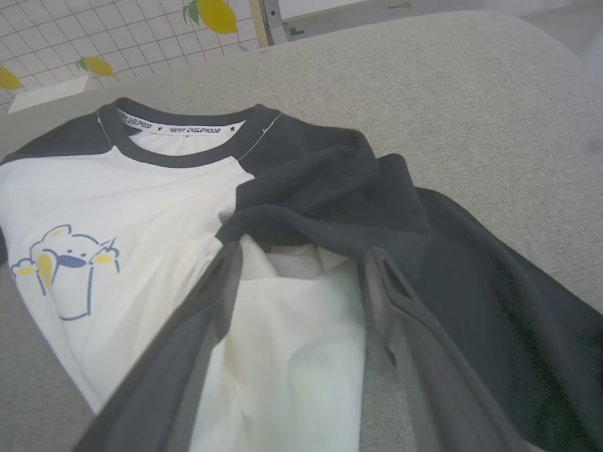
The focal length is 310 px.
How long would a straight line from the surface at column 266, row 175 to the folded black sleeve seen at column 455, row 264 be? Answer: 12.4 cm
So how far away from us is the folded black sleeve seen at column 455, row 264 in this picture? Answer: 18.3 cm
How far is the surface at column 566, row 269 located from the surface at column 147, row 223? Answer: 25.6 cm
What distance separates the surface at column 566, row 269 from the camera? Answer: 18.6 cm
the depth at the surface at column 266, row 175? Answer: 19.0 cm
I'm trying to figure out if the surface at column 312, row 118 or the surface at column 147, row 223 is closer to the camera. Which? Answer: The surface at column 147, row 223
